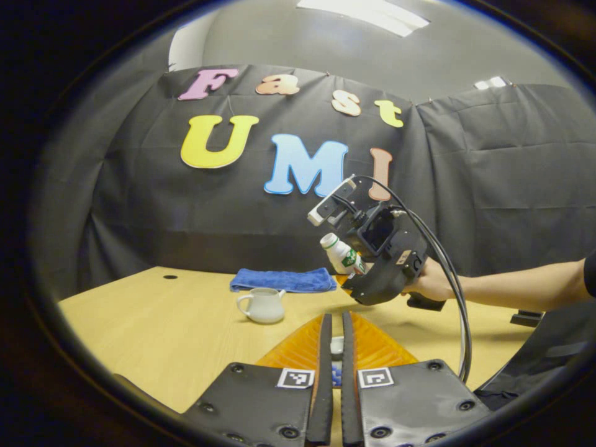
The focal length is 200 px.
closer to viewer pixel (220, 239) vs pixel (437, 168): pixel (220, 239)
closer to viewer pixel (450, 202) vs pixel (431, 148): pixel (450, 202)
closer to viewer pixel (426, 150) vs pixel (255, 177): pixel (255, 177)
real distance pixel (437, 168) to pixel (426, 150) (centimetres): 16.7
